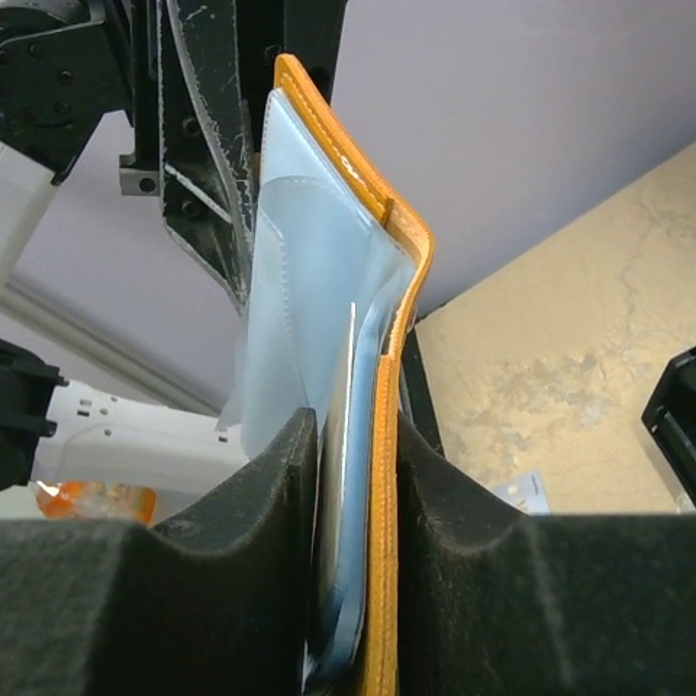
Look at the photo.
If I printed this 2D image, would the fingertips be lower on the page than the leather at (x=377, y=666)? no
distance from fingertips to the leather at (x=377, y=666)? approx. 0.075m
